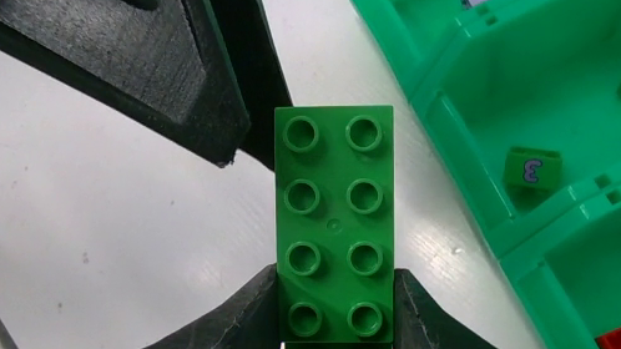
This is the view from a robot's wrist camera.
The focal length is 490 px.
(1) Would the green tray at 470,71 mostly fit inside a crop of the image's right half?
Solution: Yes
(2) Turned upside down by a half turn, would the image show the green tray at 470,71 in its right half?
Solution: No
